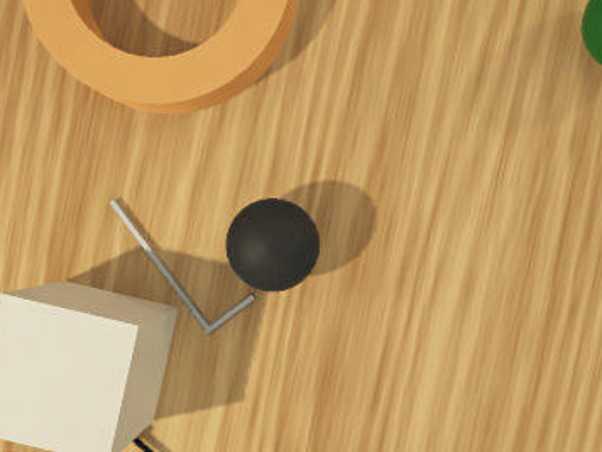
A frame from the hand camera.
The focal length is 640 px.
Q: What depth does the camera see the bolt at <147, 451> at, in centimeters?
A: roughly 29.2cm
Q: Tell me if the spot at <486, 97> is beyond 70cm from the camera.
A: no
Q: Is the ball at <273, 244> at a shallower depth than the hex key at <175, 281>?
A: yes
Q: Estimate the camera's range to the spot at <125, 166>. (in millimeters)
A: roughly 299mm
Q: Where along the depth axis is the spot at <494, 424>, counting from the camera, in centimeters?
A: roughly 28.4cm
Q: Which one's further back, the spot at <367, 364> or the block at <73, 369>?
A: the spot at <367, 364>
